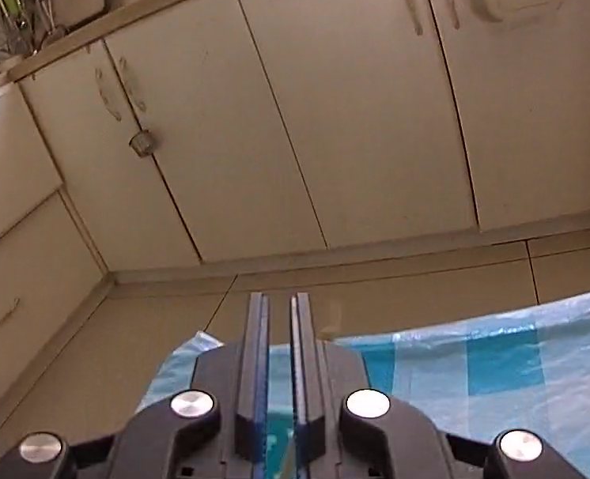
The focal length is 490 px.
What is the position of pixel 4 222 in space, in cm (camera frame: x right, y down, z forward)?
(-75.8, -2.9, 111.2)

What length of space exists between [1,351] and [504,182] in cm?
129.2

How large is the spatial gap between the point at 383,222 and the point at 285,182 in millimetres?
249

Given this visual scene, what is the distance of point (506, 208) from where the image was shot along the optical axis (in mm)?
1027

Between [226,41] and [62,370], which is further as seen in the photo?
[62,370]

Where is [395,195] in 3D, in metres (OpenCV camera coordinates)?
(0.229, -0.097, 1.088)

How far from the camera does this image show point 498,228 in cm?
106.2

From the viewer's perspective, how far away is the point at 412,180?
1055 millimetres

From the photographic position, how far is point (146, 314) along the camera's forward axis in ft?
4.46

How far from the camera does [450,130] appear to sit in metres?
0.96

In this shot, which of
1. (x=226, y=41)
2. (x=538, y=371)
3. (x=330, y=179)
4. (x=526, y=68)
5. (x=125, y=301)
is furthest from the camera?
(x=125, y=301)

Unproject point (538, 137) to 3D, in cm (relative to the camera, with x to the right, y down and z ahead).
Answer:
(50.9, -20.1, 91.0)

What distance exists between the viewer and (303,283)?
4.106 ft

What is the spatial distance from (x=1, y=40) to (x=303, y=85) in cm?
136.7

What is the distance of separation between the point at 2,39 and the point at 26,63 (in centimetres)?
64.5

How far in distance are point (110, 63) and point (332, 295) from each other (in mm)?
785

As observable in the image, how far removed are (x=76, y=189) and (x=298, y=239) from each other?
2.204ft

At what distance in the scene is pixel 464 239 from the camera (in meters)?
1.11

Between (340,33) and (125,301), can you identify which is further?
(125,301)

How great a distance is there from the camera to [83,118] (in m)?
1.18

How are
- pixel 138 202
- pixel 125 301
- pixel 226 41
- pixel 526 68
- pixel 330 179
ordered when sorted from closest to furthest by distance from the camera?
pixel 526 68
pixel 226 41
pixel 330 179
pixel 138 202
pixel 125 301

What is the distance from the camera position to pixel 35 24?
4.868ft

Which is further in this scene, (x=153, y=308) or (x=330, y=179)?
(x=153, y=308)
